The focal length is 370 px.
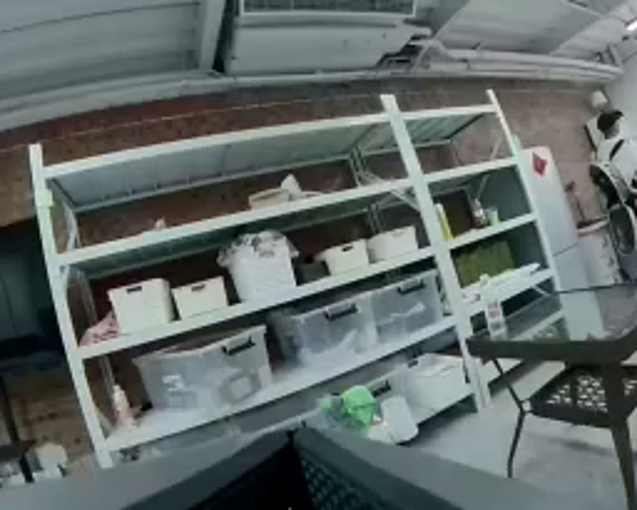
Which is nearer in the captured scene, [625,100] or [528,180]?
[528,180]

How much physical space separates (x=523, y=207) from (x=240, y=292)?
2.162 meters

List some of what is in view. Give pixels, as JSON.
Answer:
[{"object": "dark glass-topped table", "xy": [576, 342]}]

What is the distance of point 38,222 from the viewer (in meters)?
1.581

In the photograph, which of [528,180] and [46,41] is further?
[528,180]

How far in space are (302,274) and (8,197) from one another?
193.1 cm

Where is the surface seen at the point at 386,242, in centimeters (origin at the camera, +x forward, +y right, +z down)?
(208.4, 38.1, -6.9)

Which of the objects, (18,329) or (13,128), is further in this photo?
(13,128)

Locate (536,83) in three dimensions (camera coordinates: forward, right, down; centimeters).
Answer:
(402.5, 265.3, -205.8)

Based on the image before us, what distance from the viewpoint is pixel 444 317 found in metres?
2.113

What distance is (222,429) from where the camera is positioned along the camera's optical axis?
1.666 meters

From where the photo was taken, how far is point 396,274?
8.554ft

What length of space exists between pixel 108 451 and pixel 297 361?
1063 mm

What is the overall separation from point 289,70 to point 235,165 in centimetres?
93.9

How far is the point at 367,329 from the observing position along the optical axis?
6.248 feet

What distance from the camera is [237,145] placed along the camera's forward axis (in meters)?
1.978

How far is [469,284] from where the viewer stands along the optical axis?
249.6 centimetres

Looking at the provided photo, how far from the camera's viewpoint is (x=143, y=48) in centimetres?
229.1
